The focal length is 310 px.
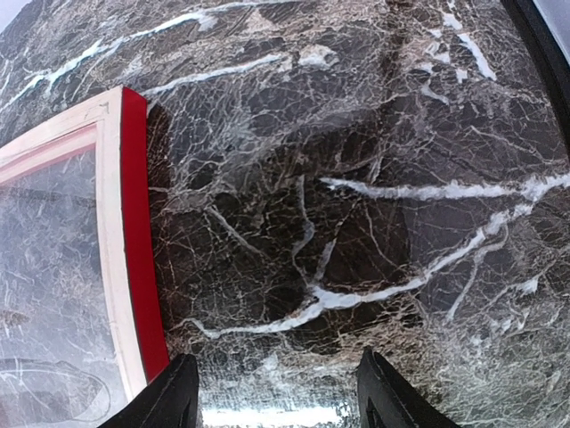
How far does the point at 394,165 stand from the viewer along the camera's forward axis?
11.2 cm

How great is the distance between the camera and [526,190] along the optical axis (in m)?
0.10

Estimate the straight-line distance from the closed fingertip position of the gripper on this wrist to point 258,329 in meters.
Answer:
0.03

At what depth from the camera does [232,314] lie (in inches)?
4.96

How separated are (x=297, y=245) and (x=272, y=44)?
0.299 feet

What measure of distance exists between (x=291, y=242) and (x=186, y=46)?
112 millimetres

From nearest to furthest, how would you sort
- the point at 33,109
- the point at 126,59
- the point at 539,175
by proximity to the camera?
the point at 539,175 < the point at 126,59 < the point at 33,109

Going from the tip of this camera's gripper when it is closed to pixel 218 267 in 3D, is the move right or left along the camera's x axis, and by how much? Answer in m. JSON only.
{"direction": "left", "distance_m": 0.025}

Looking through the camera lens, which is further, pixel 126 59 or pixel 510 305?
pixel 126 59

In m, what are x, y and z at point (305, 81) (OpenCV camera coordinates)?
(0.012, -0.057, 0.121)

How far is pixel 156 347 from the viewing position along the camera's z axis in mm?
127

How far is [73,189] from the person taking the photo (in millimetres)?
153

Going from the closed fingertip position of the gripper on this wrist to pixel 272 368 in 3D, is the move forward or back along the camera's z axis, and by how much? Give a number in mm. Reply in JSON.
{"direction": "forward", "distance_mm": 28}

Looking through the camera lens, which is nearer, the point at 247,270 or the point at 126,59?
the point at 247,270

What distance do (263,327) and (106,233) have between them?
8.0cm

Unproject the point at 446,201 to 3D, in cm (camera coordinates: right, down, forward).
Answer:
(6.6, -0.5, 10.7)

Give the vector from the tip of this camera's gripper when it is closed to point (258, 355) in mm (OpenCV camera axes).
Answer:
(-8, 9, 29)

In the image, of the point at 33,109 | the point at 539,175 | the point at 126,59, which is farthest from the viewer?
the point at 33,109

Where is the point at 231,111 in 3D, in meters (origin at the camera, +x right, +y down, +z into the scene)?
(-0.020, -0.045, 0.129)

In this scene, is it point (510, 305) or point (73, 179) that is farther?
point (73, 179)

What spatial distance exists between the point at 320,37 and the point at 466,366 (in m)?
0.16

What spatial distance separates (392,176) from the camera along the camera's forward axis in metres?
0.11

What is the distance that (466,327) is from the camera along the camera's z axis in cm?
10.2

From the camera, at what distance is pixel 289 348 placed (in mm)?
120

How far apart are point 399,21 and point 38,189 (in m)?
0.23

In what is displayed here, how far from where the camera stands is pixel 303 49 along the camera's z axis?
122mm

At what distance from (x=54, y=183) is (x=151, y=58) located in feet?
0.32
